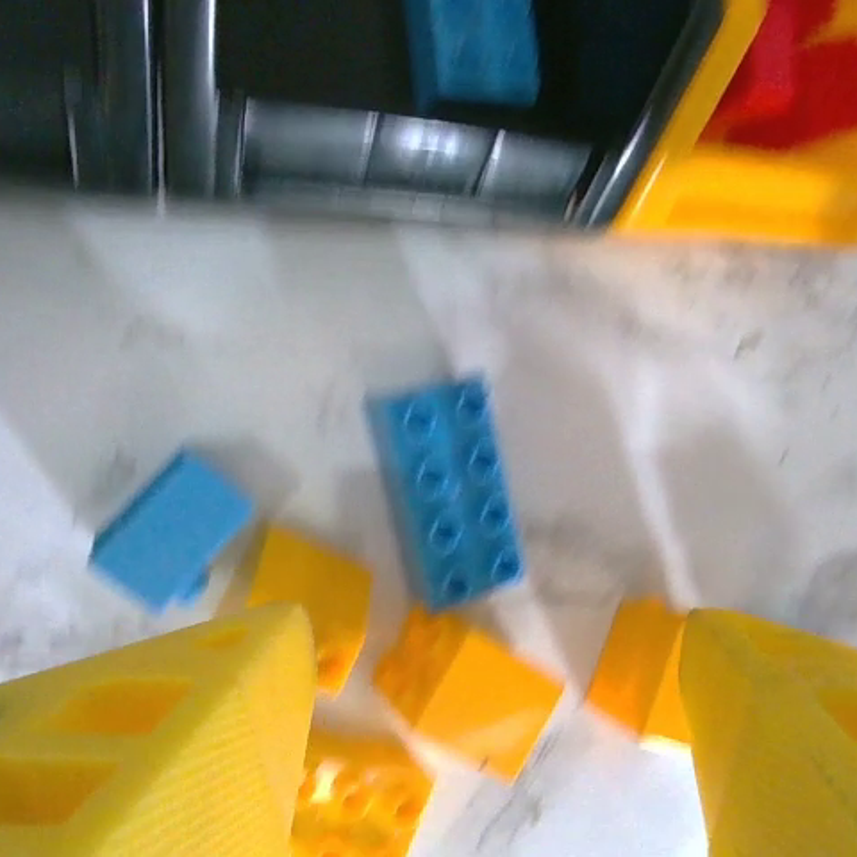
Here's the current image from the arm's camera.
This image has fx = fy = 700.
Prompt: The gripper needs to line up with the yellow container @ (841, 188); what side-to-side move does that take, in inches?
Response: It's 4.5 in to the right.

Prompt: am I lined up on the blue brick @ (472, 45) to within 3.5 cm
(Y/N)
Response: N.

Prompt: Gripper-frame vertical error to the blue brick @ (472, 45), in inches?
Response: You'd move 2.7 in up.

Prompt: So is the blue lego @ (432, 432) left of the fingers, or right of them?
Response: Left, judging by the image.

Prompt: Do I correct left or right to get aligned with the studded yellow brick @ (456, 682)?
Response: Left for the studded yellow brick @ (456, 682).

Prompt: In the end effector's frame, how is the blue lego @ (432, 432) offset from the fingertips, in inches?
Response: Shift 0.7 in to the left, 0.9 in down and 3.9 in forward.

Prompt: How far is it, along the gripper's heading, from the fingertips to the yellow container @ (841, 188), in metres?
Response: Roughly 0.176 m ahead of the tips.

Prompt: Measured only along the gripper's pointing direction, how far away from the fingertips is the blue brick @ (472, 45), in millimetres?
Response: Estimated 152 mm.

